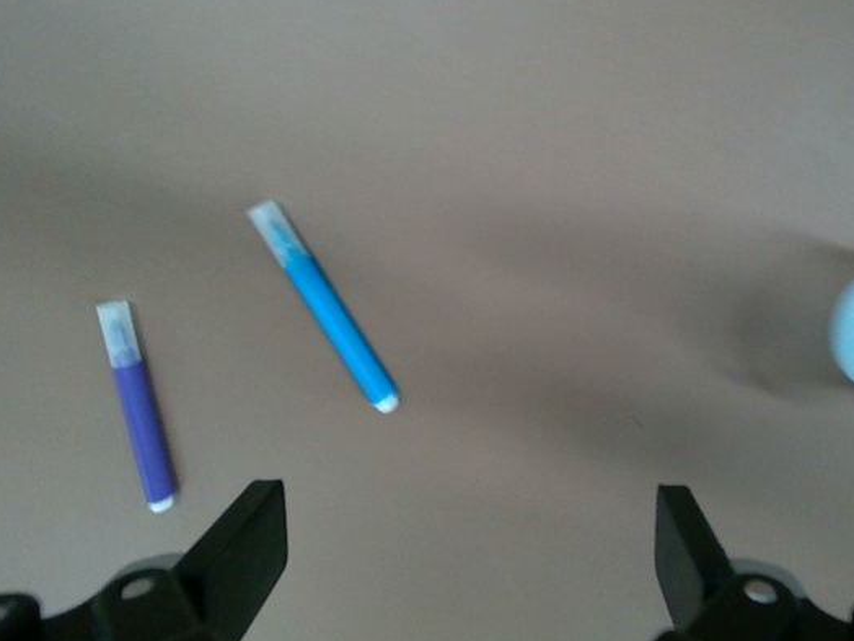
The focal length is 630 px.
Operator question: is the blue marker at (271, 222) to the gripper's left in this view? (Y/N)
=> Y
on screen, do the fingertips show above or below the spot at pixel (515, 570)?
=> above
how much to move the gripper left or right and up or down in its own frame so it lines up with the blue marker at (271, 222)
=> 12.1 centimetres left, 6.4 centimetres up
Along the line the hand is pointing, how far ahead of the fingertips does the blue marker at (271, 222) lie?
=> 18.5 centimetres
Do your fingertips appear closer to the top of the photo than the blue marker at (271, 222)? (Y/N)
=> N
